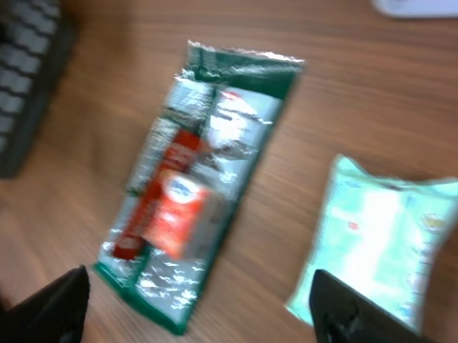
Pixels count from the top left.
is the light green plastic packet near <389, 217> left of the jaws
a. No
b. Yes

a

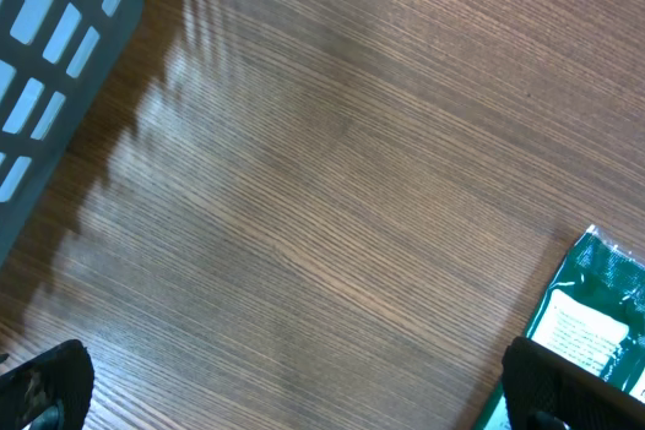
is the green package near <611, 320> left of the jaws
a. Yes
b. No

b

